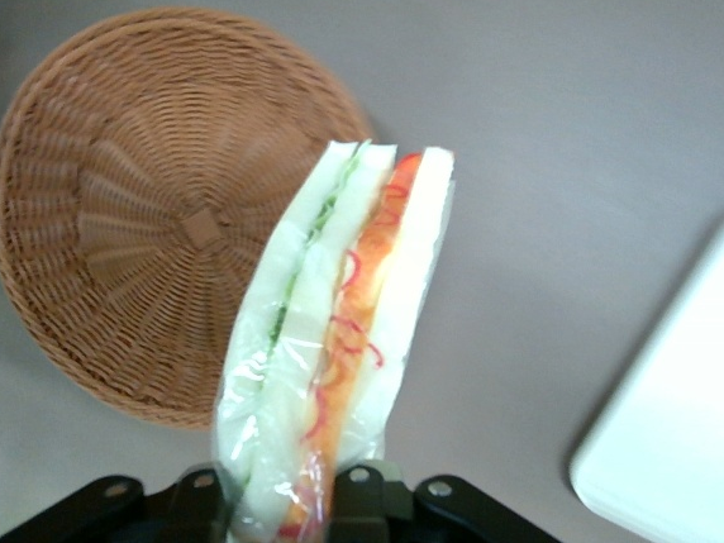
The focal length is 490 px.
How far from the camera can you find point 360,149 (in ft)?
0.54

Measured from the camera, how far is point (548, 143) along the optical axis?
361 mm

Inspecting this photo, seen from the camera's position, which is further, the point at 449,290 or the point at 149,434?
the point at 149,434

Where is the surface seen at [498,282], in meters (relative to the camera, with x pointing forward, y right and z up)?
(0.382, 0.106, -0.009)

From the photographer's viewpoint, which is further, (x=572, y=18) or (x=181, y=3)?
(x=181, y=3)

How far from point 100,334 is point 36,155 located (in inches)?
5.71

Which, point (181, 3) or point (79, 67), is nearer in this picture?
point (79, 67)

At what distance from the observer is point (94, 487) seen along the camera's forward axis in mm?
106

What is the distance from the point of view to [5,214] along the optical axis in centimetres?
36.0

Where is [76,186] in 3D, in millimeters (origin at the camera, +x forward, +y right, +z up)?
(394, -229, 68)

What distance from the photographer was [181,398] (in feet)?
1.27

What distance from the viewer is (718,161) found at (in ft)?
1.15

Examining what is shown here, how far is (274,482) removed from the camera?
11.3 cm

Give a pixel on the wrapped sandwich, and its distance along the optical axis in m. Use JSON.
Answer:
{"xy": [336, 346], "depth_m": 0.127}

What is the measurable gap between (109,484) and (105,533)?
1.3 centimetres

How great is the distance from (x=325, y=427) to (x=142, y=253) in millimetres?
336

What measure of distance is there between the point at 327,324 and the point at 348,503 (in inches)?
1.73

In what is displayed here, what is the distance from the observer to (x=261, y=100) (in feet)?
1.18
